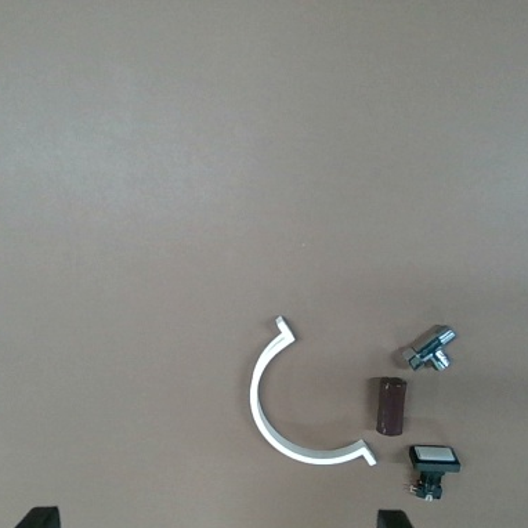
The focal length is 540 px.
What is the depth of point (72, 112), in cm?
56.7
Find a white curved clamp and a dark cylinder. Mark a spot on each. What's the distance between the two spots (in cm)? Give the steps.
White curved clamp: at (319, 456), depth ≈ 61.8 cm
Dark cylinder: at (393, 387), depth ≈ 58.6 cm
Difference across the image ≈ 11.2 cm
Depth difference = 61.8 - 58.6 = 3.2 cm
Distance = √(difference across the image² + depth difference²) = √(11.2² + 3.2²) = 11.6 cm
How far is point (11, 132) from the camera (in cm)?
57.5
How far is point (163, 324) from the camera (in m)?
0.61
